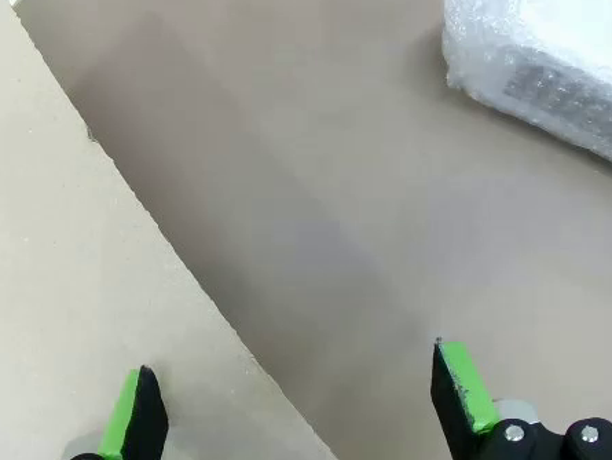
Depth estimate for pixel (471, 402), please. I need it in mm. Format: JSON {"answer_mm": 109}
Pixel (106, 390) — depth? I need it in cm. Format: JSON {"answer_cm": 14.0}
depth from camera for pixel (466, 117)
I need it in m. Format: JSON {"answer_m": 0.247}
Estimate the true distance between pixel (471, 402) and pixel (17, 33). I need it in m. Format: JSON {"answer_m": 0.195}
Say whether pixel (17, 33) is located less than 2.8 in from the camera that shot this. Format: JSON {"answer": false}
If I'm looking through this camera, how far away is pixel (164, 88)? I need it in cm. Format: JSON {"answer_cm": 26.7}
